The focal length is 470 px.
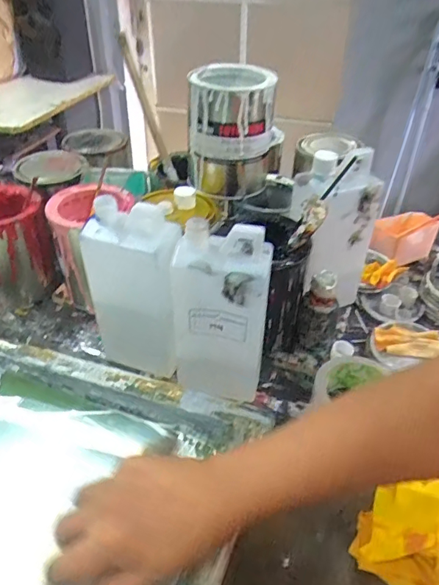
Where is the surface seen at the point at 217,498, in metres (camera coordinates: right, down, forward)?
(-0.002, 0.150, 0.342)

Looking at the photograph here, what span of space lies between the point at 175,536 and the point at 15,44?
1928 mm

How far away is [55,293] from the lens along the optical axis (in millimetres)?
686

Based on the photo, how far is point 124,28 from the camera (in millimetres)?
1925

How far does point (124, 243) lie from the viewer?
469 millimetres

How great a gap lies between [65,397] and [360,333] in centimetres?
39.8

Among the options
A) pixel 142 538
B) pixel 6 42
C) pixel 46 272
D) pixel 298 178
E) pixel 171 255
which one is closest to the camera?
pixel 142 538

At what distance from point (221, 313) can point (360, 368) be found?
19.3 centimetres

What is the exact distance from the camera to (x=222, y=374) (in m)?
0.53

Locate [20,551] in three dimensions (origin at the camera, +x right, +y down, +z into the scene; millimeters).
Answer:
(-181, 235, 426)

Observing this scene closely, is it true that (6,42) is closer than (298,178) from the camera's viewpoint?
No

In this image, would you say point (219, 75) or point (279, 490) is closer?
point (279, 490)

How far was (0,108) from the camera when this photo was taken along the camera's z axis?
1625 mm

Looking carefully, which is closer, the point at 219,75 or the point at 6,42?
the point at 219,75

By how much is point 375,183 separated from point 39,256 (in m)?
0.45

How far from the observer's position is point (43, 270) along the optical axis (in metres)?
0.67

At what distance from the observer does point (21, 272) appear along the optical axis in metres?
0.65

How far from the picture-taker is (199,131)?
22.54 inches

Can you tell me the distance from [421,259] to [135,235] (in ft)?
1.76

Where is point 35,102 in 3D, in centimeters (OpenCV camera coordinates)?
(-65.8, -67.7, 167.3)

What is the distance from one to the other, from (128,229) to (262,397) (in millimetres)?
252

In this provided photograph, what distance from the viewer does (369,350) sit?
634 millimetres

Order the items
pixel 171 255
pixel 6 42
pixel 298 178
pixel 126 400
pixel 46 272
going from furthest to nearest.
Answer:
pixel 6 42, pixel 46 272, pixel 298 178, pixel 126 400, pixel 171 255
